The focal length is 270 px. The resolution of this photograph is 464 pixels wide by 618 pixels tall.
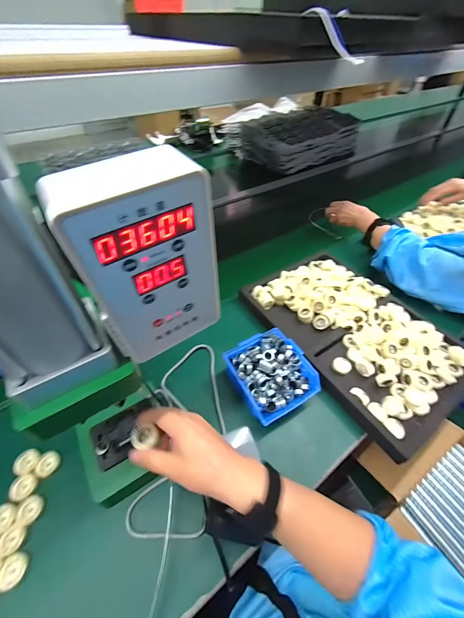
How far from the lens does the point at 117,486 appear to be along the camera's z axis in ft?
1.210

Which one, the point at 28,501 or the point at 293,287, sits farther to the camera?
the point at 293,287

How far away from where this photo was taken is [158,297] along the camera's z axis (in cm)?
20.7

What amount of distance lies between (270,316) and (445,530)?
0.503 m

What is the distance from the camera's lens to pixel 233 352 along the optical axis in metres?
0.487

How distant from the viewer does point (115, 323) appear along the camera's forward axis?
20.2 centimetres

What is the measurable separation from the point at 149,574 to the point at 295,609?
22.9cm

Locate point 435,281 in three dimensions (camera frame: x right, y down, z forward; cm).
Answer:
(45.9, -6.4, 60.7)

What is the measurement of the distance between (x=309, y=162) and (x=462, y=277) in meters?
0.917

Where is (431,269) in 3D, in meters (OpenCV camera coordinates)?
(0.444, -0.089, 0.599)

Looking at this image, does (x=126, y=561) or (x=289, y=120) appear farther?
(x=289, y=120)

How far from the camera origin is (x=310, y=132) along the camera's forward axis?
47.09 inches

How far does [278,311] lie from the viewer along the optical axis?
61.6cm

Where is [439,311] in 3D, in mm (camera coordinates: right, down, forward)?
(492, 3, 642)

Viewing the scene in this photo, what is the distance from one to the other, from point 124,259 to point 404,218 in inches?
37.11

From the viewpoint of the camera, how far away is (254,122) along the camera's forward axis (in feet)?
3.896

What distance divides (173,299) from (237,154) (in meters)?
1.264

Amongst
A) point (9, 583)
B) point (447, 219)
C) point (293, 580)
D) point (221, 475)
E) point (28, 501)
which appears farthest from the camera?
point (447, 219)

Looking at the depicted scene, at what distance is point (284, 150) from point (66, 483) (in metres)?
1.221

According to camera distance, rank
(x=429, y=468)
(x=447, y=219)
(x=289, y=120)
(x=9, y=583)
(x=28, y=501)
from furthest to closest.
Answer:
1. (x=289, y=120)
2. (x=447, y=219)
3. (x=429, y=468)
4. (x=28, y=501)
5. (x=9, y=583)

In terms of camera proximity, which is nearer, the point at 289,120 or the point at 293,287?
the point at 293,287

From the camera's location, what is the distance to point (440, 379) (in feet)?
1.664

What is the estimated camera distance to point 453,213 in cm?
83.0
